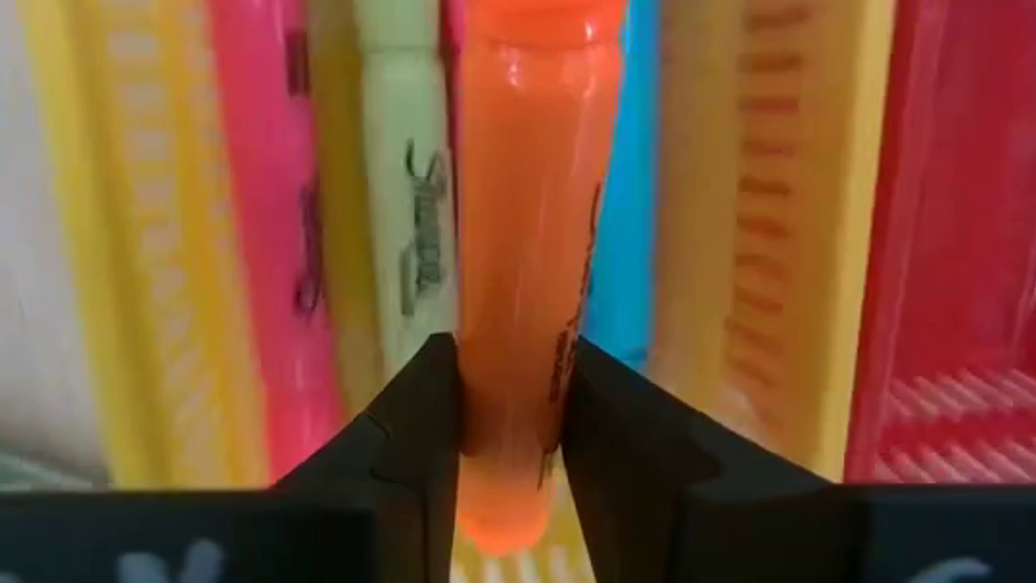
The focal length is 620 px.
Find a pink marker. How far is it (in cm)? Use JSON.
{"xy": [258, 188], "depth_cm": 11.8}
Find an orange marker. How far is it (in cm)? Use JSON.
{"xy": [526, 188], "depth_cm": 6.7}
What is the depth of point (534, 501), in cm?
9.8
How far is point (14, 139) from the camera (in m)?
0.13
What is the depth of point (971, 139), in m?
0.16
